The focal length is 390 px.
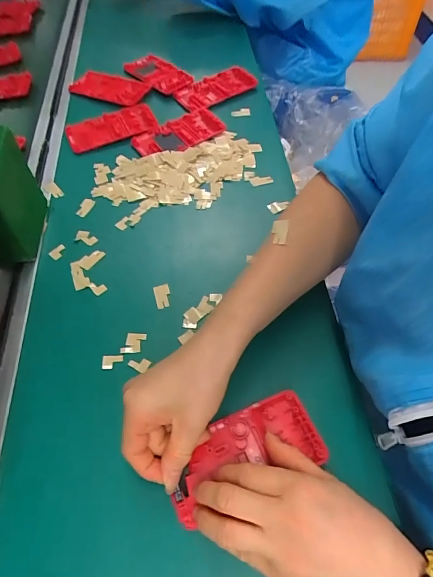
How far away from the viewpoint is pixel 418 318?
0.247 m

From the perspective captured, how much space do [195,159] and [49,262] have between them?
22.5 cm

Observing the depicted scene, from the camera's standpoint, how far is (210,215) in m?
0.464

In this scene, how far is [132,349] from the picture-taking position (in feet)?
1.200

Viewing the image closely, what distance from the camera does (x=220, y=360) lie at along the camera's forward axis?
0.289 meters

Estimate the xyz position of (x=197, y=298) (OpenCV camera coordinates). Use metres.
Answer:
(-0.022, 0.012, 0.460)

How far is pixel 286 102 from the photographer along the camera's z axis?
852 millimetres

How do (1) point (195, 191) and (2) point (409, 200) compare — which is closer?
(2) point (409, 200)

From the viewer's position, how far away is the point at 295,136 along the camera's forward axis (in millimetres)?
881

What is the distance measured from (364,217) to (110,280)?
26.7cm

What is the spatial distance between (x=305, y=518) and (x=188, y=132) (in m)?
0.472

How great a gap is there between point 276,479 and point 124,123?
499 mm

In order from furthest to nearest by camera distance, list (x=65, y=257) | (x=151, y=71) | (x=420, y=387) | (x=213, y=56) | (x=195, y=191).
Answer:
(x=213, y=56)
(x=151, y=71)
(x=195, y=191)
(x=65, y=257)
(x=420, y=387)

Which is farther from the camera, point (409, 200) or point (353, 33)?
point (353, 33)

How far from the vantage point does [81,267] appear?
16.55 inches

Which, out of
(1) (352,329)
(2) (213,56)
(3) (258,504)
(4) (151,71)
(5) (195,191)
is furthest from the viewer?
(2) (213,56)

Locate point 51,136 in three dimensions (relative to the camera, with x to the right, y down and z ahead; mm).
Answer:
(-235, -218, 555)

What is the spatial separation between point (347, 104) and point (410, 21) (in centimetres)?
138.5

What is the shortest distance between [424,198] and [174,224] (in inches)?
11.05

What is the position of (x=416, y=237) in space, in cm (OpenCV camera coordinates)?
(13.0, -3.3, 25.1)

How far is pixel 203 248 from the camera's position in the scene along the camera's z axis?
18.07 inches

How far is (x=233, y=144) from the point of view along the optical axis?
0.520 metres

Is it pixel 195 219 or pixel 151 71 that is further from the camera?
pixel 151 71
